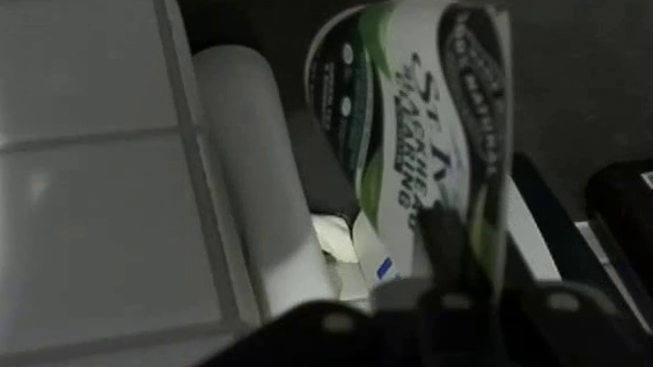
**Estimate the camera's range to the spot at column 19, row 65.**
0.279 m.

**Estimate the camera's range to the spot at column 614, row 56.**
0.473 m.

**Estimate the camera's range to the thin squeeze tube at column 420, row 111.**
0.154 m.

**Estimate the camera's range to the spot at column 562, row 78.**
0.473 m.

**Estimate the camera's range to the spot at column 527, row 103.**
0.481 m.

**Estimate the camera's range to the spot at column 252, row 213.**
0.313 m.

